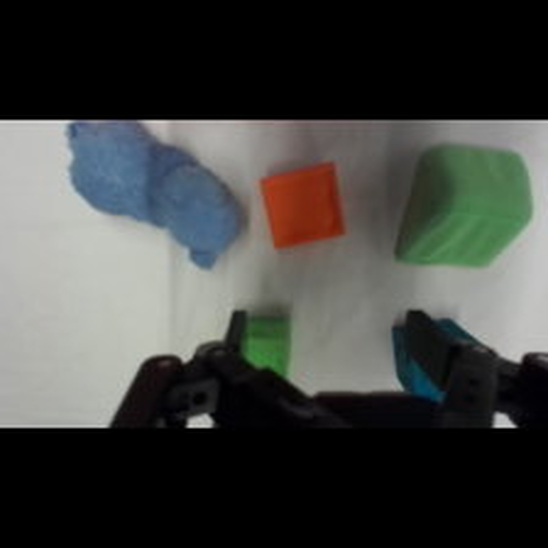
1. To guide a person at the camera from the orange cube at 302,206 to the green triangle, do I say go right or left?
right
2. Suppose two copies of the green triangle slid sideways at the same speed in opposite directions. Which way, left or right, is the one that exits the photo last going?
left
